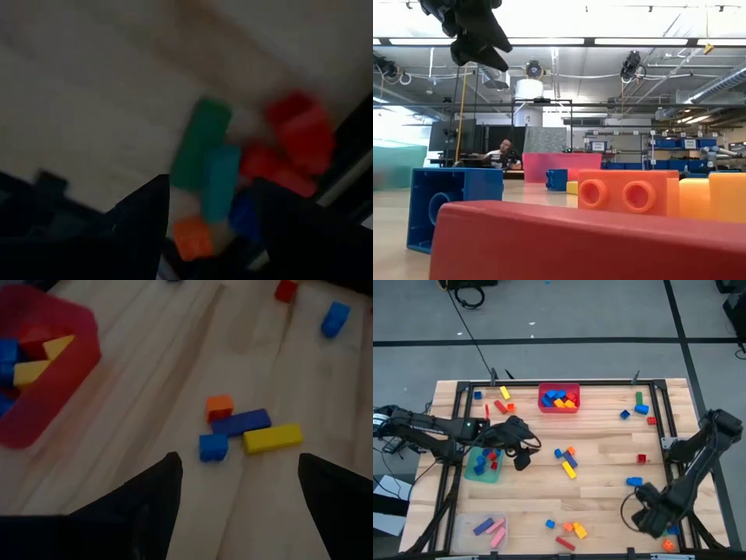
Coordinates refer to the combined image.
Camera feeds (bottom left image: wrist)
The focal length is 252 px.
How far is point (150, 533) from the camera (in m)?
0.071
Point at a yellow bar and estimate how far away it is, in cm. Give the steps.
Location: (273, 438)
Opposite edges: (270, 427), (274, 449)
Span in the image = √((274 − 270)² + (449 − 427)²) = 22 px
Real span ≈ 2.8 cm
Depth = focal length × real span ÷ span in the image = 252 × 2.8 ÷ 22 = 32.1 cm
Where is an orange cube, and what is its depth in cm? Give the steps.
Location: (219, 406)
Opposite edges: (206, 410), (233, 407)
Span in the image = √((233 − 206)² + (410 − 407)²) = 27 px
Real span ≈ 3.4 cm
Depth = focal length × real span ÷ span in the image = 252 × 3.4 ÷ 27 = 31.7 cm
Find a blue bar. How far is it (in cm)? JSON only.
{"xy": [240, 421], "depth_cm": 32.4}
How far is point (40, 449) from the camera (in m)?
0.289
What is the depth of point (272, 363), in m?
0.396
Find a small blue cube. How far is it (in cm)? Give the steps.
Location: (213, 445)
Opposite edges: (199, 448), (227, 448)
Span in the image = 227 − 199 = 28 px
Real span ≈ 3.2 cm
Depth = focal length × real span ÷ span in the image = 252 × 3.2 ÷ 28 = 28.8 cm
